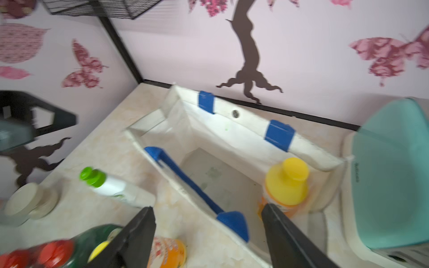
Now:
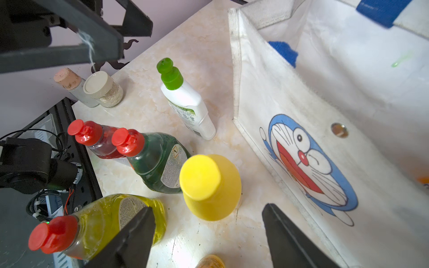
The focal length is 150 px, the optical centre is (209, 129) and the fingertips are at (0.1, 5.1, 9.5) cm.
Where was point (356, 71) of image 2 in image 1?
[216, 134]
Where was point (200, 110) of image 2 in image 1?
[128, 191]
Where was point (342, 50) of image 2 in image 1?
[205, 123]
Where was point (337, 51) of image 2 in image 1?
[204, 124]
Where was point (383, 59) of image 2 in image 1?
[221, 127]
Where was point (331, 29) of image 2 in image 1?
[195, 114]
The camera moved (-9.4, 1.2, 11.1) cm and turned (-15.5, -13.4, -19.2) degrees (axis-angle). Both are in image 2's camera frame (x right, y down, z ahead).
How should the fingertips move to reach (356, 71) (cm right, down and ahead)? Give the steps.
Same point in image 1: (216, 134)
Lens distortion: small
Corrected for the turn = (216, 134) rotated by (15.5, 13.4, 19.2) degrees = (257, 101)
Shift in x = 257 - 356 = -99 px
Pixels from centre = 257 - 209 = 48 px
Depth = (focal length × move right - pixels from centre × move ahead) / shift = (150 × (-9.4) - 48 × 11.1) / (-99) = (-1410 - 532.8) / (-99) = -1942.8 / (-99) = 19.6 cm
Right of the camera ≈ 19.2 cm
Down from the camera ≈ -6.9 cm
Offset = (right, down, depth) - fingertips = (19.2, -6.9, 19.6) - (0.1, 5.1, 9.5) = (19.1, -12.0, 10.1) cm
Would closing now pinch that exact spot? no
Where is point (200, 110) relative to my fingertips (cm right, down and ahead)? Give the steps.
Same point in image 1: (128, 191)
Lens distortion: small
Corrected for the turn = (128, 191) rotated by (15.5, 13.4, 19.2) degrees = (164, 124)
Shift in x = 164 - 200 = -36 px
Pixels from centre = 164 - 209 = -45 px
Depth = (focal length × move right - pixels from centre × move ahead) / shift = (150 × (-9.4) - (-45) × 11.1) / (-36) = (-1410 - (-499.5)) / (-36) = -910.5 / (-36) = 25.3 cm
Right of the camera ≈ -1.5 cm
Down from the camera ≈ -3.0 cm
Offset = (right, down, depth) - fingertips = (-1.5, -3.0, 25.3) - (0.1, 5.1, 9.5) = (-1.6, -8.1, 15.8) cm
Would closing now pinch that exact spot? no
